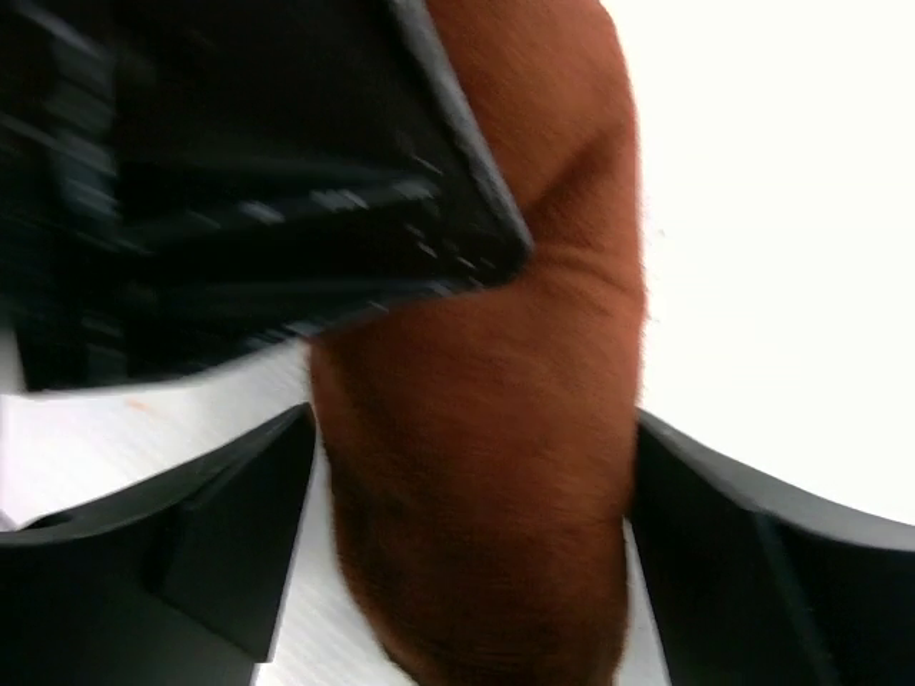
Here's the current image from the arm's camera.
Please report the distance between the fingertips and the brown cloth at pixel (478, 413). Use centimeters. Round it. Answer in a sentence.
The straight-line distance between the gripper tips and the brown cloth is 4 centimeters.
